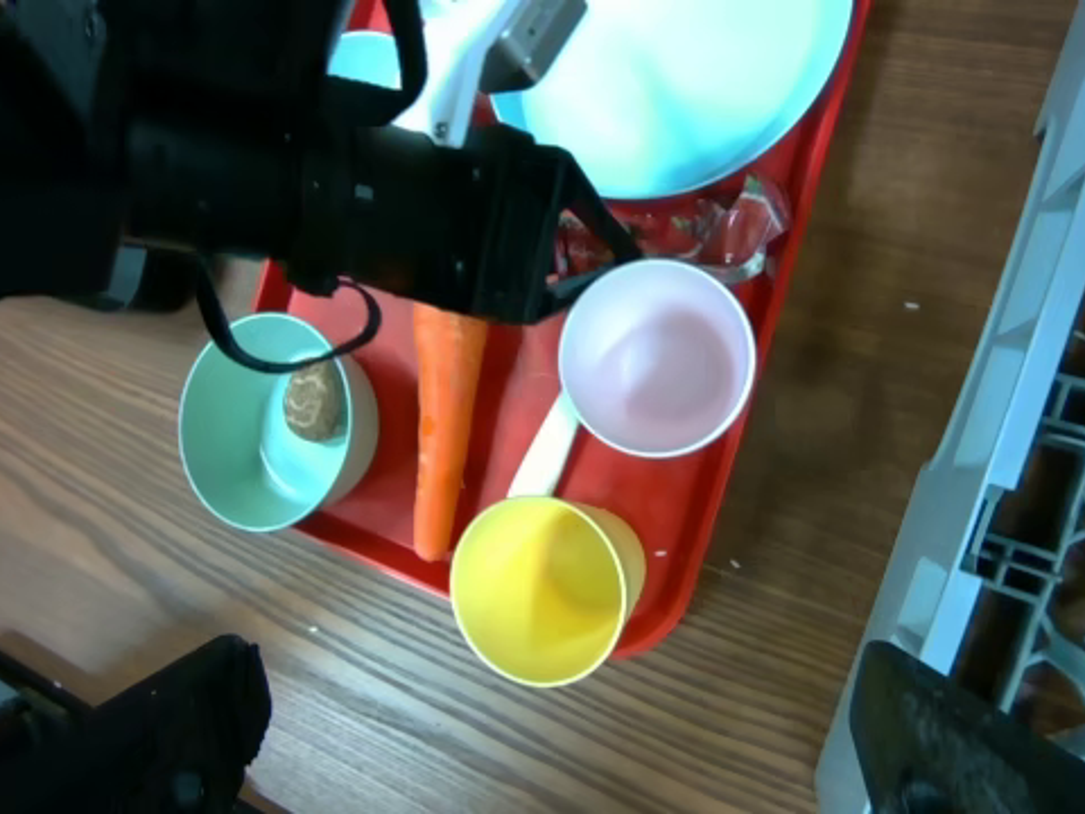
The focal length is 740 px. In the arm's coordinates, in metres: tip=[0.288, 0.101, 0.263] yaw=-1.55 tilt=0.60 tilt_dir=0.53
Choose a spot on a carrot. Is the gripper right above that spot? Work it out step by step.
Carrot: pixel (450, 335)
Going straight down, the gripper lands at: (733, 527)
Gap right in the picture ≈ -0.135 m
Gap up in the picture ≈ 0.095 m
Picture right, in the arm's axes = (cos(yaw), sin(yaw)) = (cos(-1.55), sin(-1.55)) = (0.021, -1.000)
Picture up, in the arm's axes = (-sin(yaw), cos(yaw)) = (1.000, 0.021)
Move = gap right · picture right + gap up · picture up = -0.135 · (0.021, -1.000) + 0.095 · (1.000, 0.021) = (0.092, 0.137) m
New position = tip + move = (0.288, 0.101) + (0.092, 0.137) = (0.380, 0.238) m
Length of the move = √(0.092² + 0.137²) = 0.165 m
Lined up (within 0.02 m)? 0.165 ≥ 0.02, so no
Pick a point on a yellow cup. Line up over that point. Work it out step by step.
Yellow cup: pixel (550, 555)
Going straight down, the gripper lands at: (733, 527)
Gap right in the picture ≈ -0.086 m
Gap up in the picture ≈ -0.014 m
Picture right, in the arm's axes = (cos(yaw), sin(yaw)) = (cos(-1.55), sin(-1.55)) = (0.021, -1.000)
Picture up, in the arm's axes = (-sin(yaw), cos(yaw)) = (1.000, 0.021)
Move = gap right · picture right + gap up · picture up = -0.086 · (0.021, -1.000) + (-0.014) · (1.000, 0.021) = (-0.016, 0.086) m
New position = tip + move = (0.288, 0.101) + (-0.016, 0.086) = (0.272, 0.187) m
Length of the move = √((-0.016)² + 0.086²) = 0.087 m
Already lined up (within 0.02 m)? 0.087 ≥ 0.02, so no
